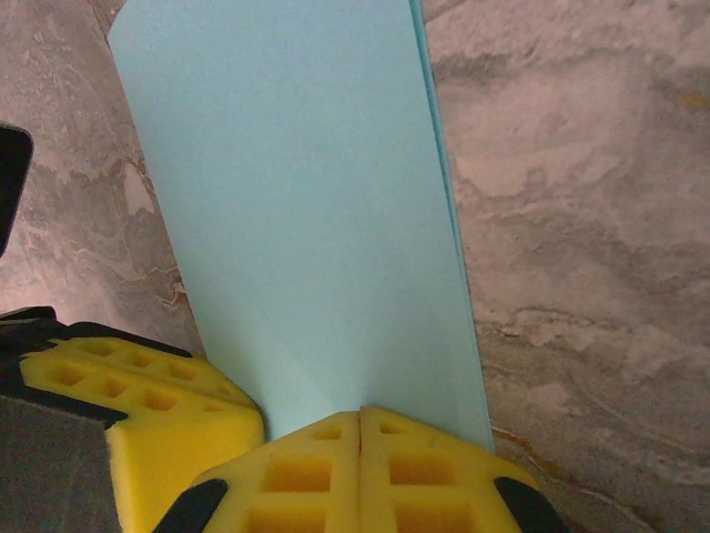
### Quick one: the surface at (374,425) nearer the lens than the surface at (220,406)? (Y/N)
Y

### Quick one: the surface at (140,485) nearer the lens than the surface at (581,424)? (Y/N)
N

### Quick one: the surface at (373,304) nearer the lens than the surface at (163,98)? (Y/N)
Y

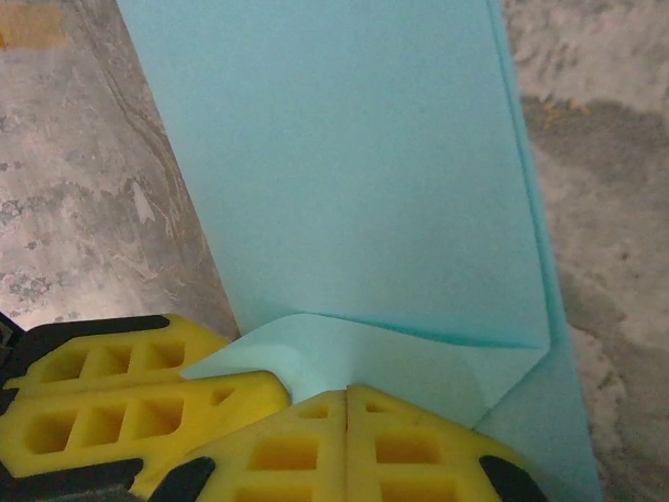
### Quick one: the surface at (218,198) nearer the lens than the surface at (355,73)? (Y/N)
N

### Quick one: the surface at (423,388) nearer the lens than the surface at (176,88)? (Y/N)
Y

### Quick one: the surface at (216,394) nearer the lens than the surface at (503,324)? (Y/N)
N

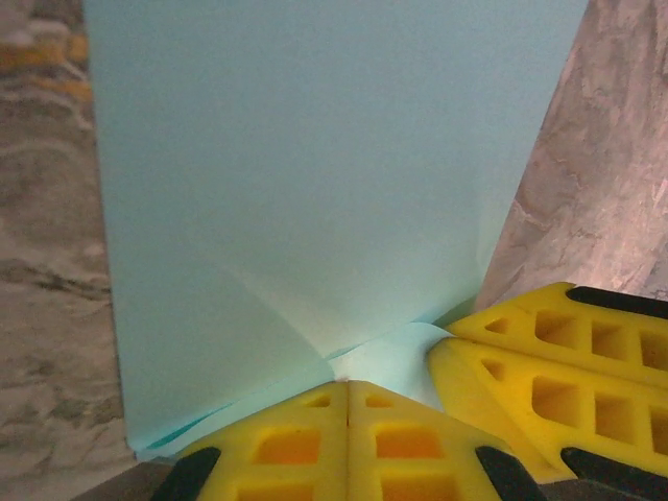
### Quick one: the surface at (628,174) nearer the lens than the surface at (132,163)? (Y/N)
N

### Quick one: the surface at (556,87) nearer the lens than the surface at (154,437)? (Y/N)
N

